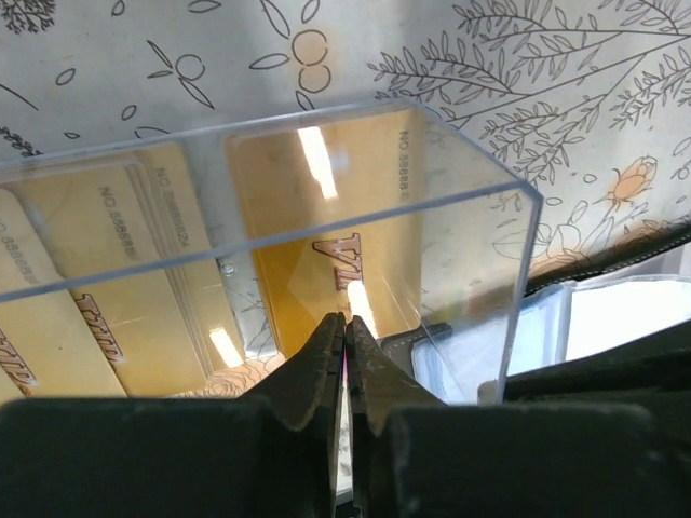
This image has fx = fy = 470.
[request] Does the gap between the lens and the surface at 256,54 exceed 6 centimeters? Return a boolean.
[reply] true
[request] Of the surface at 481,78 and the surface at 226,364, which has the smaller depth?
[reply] the surface at 481,78
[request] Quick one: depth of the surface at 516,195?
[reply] 17.0 centimeters
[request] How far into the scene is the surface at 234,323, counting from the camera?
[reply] 16.2 centimeters
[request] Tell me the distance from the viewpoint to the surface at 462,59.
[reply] 13.6 centimeters
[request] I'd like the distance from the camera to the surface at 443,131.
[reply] 14.5 centimeters
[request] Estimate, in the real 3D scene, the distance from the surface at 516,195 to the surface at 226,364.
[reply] 12.2 centimeters
